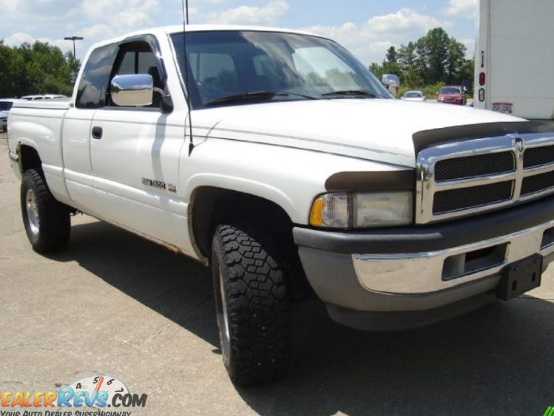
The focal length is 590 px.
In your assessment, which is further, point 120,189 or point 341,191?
point 120,189

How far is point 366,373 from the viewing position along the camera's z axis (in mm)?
3245

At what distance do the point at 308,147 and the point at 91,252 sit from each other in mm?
3896

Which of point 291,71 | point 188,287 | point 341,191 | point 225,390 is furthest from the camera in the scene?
point 188,287

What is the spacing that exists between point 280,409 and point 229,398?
0.29 meters

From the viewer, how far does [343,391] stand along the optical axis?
306cm

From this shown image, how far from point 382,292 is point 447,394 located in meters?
0.81

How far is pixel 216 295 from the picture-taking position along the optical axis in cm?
333

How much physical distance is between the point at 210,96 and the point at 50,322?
1963 mm

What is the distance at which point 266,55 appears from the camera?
3.91 meters

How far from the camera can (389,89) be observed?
4.96 meters

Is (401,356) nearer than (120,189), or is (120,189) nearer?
(401,356)

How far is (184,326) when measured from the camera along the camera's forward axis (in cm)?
401

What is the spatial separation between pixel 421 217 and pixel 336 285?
48cm

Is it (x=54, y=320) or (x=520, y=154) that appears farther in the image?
(x=54, y=320)

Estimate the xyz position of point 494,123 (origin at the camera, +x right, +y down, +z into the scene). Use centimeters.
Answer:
(107, -42, 287)

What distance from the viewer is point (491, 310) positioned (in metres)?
4.01

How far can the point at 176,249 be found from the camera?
3810 mm

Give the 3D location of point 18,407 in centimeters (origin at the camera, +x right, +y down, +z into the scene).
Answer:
(-134, 103, 310)

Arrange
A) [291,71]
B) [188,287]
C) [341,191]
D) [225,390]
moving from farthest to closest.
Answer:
[188,287] → [291,71] → [225,390] → [341,191]

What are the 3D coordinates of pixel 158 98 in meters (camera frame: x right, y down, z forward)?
(-0.79, -0.73, 3.95)

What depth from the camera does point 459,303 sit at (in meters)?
2.85

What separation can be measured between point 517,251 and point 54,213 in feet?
14.4
